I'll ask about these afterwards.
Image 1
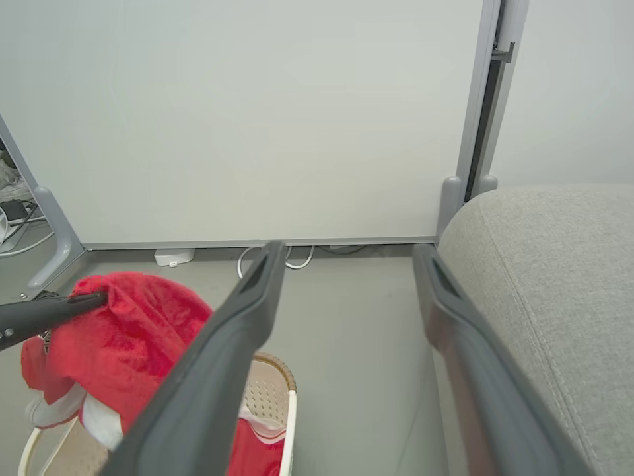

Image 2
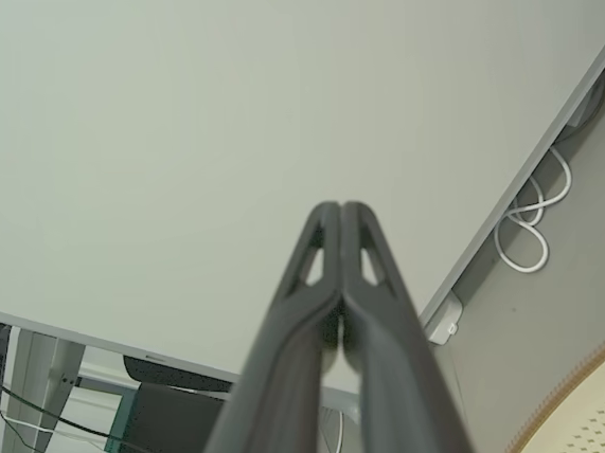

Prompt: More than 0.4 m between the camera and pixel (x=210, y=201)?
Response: yes

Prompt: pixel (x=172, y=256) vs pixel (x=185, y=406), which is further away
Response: pixel (x=185, y=406)

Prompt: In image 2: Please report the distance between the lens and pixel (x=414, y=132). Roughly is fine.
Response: 0.73 m

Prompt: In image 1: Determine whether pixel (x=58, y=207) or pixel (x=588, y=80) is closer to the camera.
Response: pixel (x=588, y=80)

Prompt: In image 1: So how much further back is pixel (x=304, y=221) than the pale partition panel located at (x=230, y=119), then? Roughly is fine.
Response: 0.12 m

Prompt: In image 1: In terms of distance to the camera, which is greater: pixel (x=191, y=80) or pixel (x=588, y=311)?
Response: pixel (x=191, y=80)

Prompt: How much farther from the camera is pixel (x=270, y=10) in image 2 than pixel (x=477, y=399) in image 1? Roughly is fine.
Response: 0.58 m

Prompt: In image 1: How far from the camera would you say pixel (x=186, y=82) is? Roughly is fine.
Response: 0.62 m

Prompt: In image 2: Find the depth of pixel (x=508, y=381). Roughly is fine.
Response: 0.77 m

